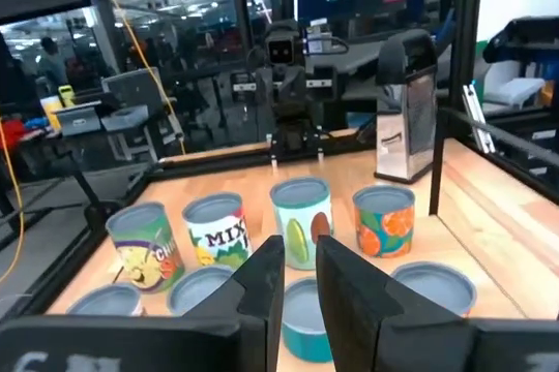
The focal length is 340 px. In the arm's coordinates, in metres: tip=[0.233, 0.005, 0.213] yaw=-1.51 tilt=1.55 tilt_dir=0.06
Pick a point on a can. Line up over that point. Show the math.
Can: pixel (299, 195)
Where the gripper would land: below the picture
Error right in the picture ≈ 0.011 m
Error up in the picture ≈ 0.235 m
Picture right, in the arm's axes = (cos(yaw), sin(yaw)) = (cos(-1.51), sin(-1.51)) = (0.061, -0.998)
Picture up, in the arm's axes = (-sin(yaw), cos(yaw)) = (0.998, 0.061)
Move = error right × picture right + error up × picture up = 0.011 × (0.061, -0.998) + 0.235 × (0.998, 0.061) = (0.235, 0.003) m
Target = tip + move = (0.233, 0.005) + (0.235, 0.003) = (0.468, 0.008) m
Length of the move = √(0.235² + 0.003²) = 0.235 m
Lined up to begin with (within 0.02 m)? 0.235 ≥ 0.02, so no
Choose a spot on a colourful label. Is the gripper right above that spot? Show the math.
Colourful label: pixel (218, 237)
Where the gripper would land: below the picture
Error right in the picture ≈ -0.074 m
Error up in the picture ≈ 0.198 m
Picture right, in the arm's axes = (cos(yaw), sin(yaw)) = (cos(-1.51), sin(-1.51)) = (0.061, -0.998)
Picture up, in the arm's axes = (-sin(yaw), cos(yaw)) = (0.998, 0.061)
Move = error right × picture right + error up × picture up = -0.074 × (0.061, -0.998) + 0.198 × (0.998, 0.061) = (0.193, 0.086) m
Target = tip + move = (0.233, 0.005) + (0.193, 0.086) = (0.426, 0.091) m
Length of the move = √(0.193² + 0.086²) = 0.211 m
Lined up (within 0.02 m)? 0.211 ≥ 0.02, so no
